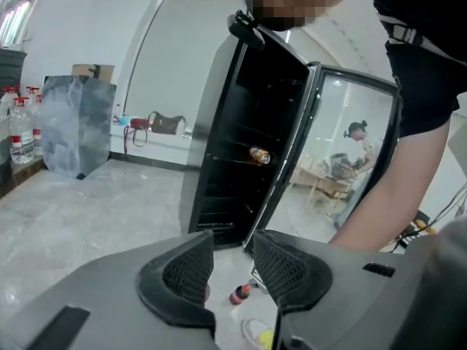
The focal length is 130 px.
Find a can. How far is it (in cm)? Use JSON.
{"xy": [259, 155], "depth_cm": 62.9}
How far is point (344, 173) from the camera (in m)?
0.47
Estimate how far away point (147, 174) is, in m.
1.10
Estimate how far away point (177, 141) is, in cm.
139.3
